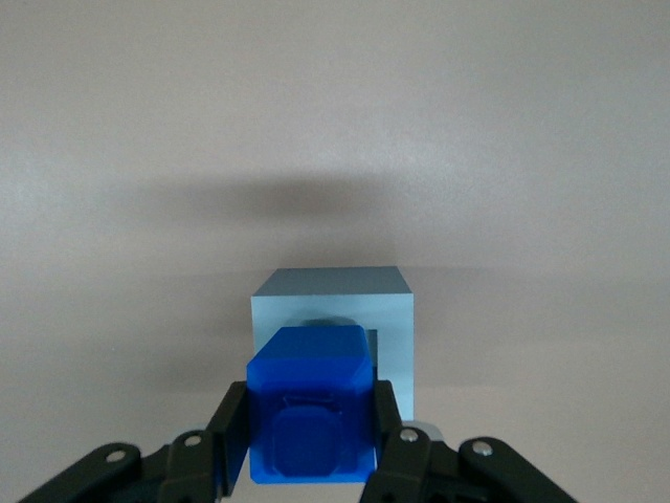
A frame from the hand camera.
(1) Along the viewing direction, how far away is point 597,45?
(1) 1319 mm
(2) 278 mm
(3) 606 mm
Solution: 2
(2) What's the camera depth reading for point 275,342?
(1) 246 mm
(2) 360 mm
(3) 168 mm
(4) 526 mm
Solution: 3
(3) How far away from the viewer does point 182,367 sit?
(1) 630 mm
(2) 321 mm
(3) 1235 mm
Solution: 2
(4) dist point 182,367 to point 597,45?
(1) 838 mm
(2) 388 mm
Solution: 2
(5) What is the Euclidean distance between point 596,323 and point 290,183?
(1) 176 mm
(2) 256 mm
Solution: 2
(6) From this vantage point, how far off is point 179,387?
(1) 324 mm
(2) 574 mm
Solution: 1
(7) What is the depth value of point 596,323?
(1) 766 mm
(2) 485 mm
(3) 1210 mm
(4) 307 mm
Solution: 4
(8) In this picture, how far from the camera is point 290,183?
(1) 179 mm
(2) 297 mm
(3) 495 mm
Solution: 2
